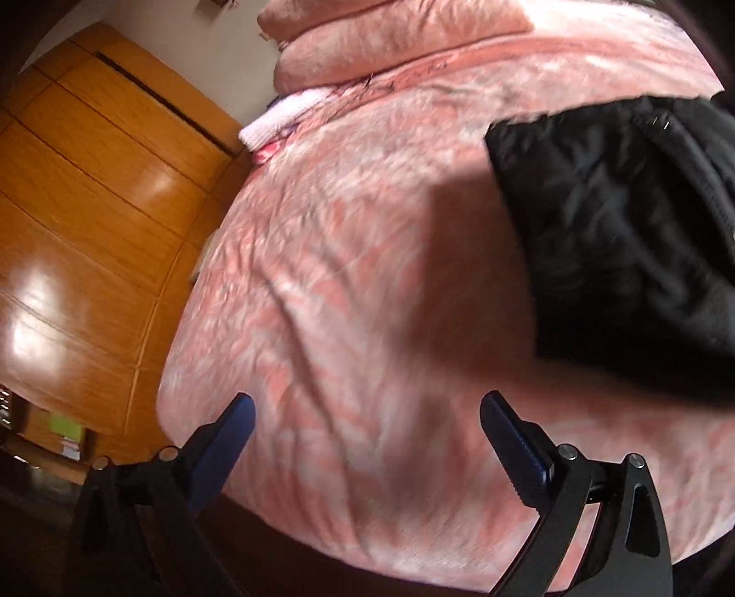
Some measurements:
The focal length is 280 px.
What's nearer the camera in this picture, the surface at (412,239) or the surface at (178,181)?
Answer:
surface at (412,239)
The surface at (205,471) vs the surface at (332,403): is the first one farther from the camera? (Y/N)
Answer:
N.
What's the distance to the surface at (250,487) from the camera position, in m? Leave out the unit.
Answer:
0.190
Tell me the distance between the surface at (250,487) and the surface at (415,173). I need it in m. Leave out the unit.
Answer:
0.309
